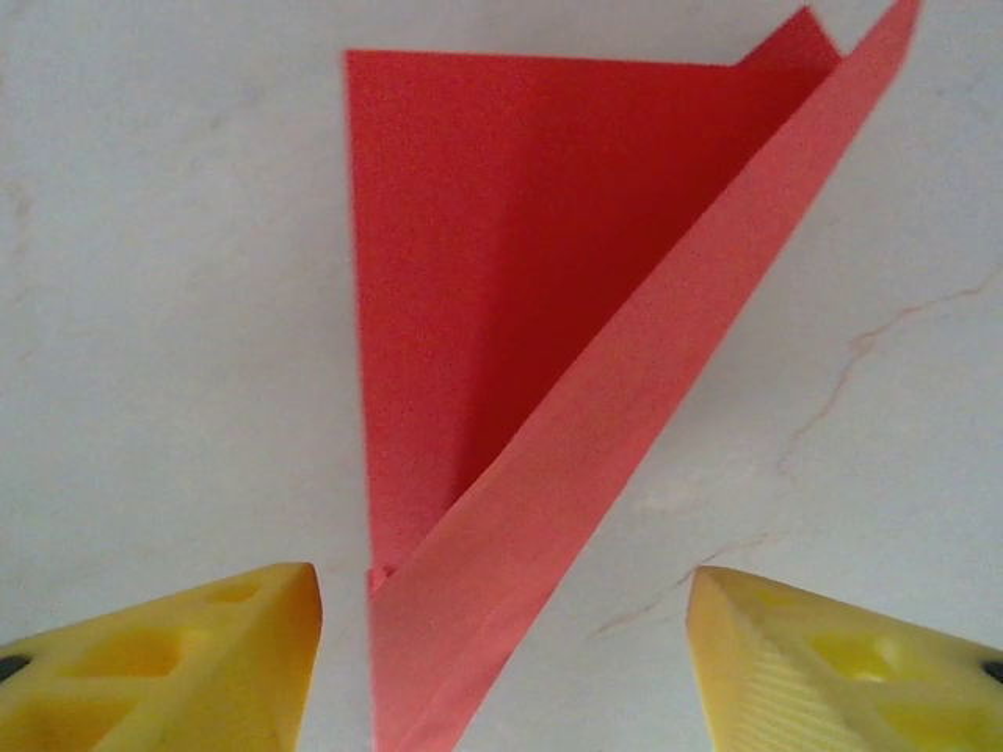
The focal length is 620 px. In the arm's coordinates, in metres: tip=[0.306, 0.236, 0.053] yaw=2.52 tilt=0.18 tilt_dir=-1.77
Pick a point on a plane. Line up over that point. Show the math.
Plane: pixel (517, 314)
Where the gripper would land: (517, 510)
Offset right in the picture: about 0.000 m
Offset up in the picture: about 0.037 m
Picture right, in the arm's axes = (cos(yaw), sin(yaw)) = (cos(2.52), sin(2.52)) = (-0.813, 0.582)
Picture up, in the arm's axes = (-sin(yaw), cos(yaw)) = (-0.582, -0.813)
Move = offset right * picture right + offset up * picture up = 0.000 * (-0.813, 0.582) + 0.037 * (-0.582, -0.813) = (-0.022, -0.030) m
Goal = tip + move = (0.306, 0.236) + (-0.022, -0.030) = (0.284, 0.206) m
Length of the move = sqrt((-0.022)^2 + (-0.030)^2) = 0.037 m
Lined up before moving (within 0.02 m)? 0.037 >= 0.02, so no
